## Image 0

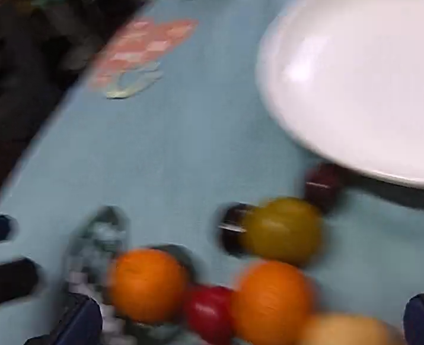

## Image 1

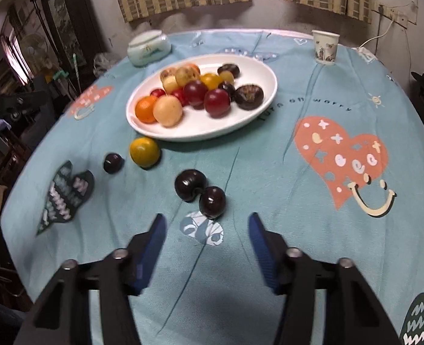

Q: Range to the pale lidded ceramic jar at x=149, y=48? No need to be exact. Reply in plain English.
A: Roughly 410 millimetres from the viewpoint.
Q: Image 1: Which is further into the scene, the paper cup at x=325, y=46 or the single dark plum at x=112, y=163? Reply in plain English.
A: The paper cup is more distant.
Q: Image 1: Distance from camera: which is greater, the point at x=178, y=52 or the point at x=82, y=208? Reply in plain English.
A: The point at x=178, y=52, I'd say.
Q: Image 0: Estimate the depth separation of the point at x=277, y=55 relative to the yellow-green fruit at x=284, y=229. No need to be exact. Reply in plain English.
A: The point at x=277, y=55 is 87 millimetres farther back.
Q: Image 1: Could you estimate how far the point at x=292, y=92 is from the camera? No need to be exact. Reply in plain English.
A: Looks like 285 millimetres.
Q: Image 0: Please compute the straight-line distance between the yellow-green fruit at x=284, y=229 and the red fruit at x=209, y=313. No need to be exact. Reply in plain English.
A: It's about 58 millimetres.
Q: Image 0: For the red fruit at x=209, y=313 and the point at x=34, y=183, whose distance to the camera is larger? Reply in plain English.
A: The point at x=34, y=183 is more distant.
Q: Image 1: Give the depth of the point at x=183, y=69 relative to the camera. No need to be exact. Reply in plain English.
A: About 262 millimetres from the camera.
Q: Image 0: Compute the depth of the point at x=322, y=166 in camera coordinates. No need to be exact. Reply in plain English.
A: It's 196 millimetres away.
